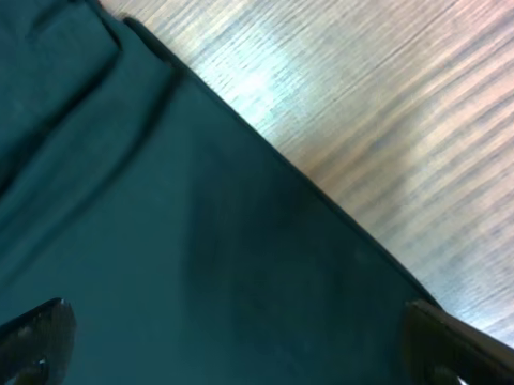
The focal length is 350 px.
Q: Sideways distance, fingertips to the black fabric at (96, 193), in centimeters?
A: left by 8.4 cm
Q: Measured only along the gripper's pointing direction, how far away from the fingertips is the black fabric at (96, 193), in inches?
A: 4.6 in
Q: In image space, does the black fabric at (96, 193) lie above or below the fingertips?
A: above
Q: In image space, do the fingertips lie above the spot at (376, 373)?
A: yes
